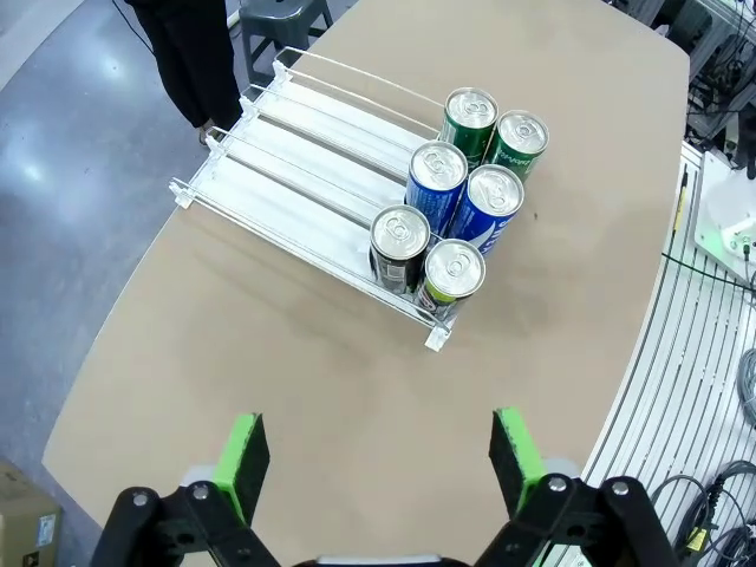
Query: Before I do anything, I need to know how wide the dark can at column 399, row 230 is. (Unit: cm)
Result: 4.5 cm
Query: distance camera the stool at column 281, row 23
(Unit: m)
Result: 1.224 m
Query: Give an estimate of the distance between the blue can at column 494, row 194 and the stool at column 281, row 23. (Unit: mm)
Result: 1269 mm
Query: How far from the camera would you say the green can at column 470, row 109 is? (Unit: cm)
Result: 37.8 cm
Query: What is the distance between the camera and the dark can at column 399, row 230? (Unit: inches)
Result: 14.3 in
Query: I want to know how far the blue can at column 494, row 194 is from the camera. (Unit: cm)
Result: 35.3 cm
